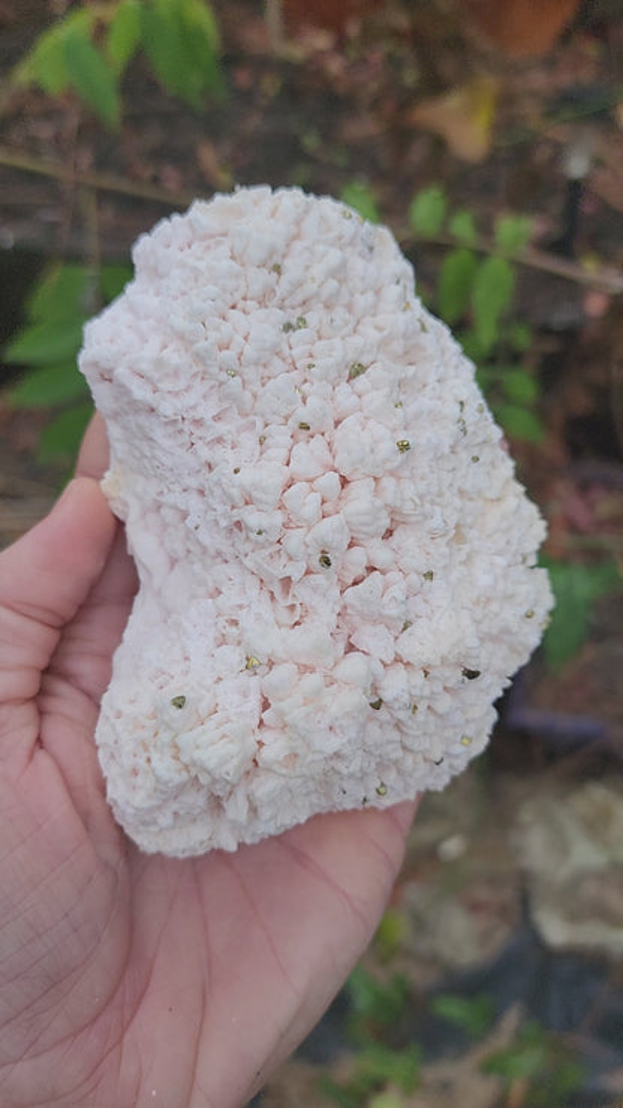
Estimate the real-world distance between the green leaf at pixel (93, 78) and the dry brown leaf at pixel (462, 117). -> 21.8 cm.
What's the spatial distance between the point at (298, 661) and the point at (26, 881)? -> 12.5 cm.
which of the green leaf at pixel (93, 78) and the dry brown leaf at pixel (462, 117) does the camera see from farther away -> The dry brown leaf.
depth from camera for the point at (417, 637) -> 45.3 cm.
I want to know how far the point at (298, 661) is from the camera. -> 44.5 cm.
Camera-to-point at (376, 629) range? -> 45.2 cm.
